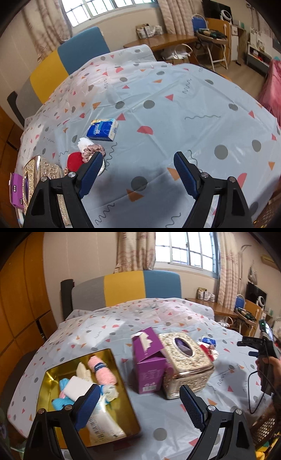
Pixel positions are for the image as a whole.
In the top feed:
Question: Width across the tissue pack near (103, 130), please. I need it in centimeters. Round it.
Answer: 6

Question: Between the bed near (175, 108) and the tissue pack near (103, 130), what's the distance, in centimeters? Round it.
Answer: 19

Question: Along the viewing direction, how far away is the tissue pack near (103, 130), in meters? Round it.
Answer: 0.25

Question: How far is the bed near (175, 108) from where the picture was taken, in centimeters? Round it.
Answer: 26

